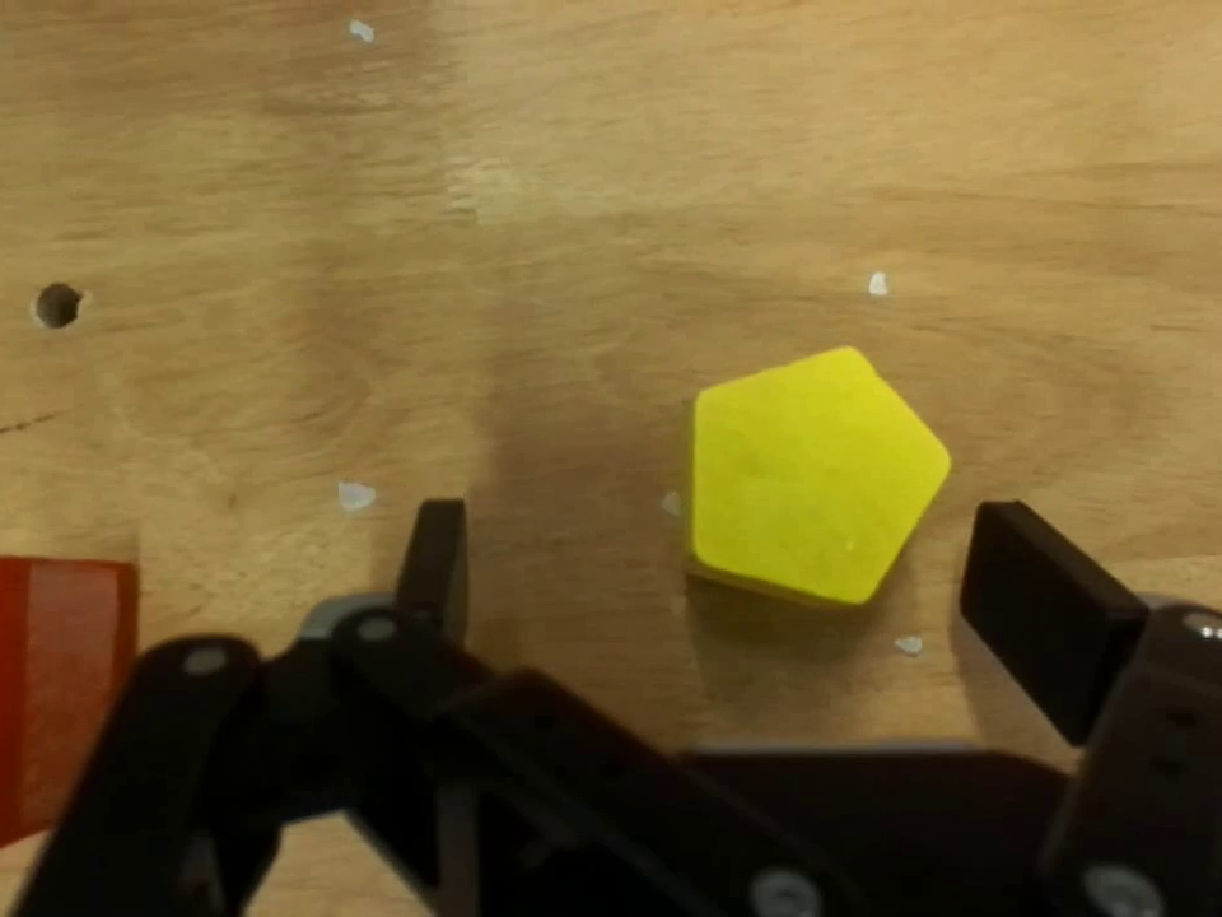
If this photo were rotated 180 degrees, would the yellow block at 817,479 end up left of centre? Yes.
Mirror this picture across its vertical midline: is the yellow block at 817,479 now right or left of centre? Left.
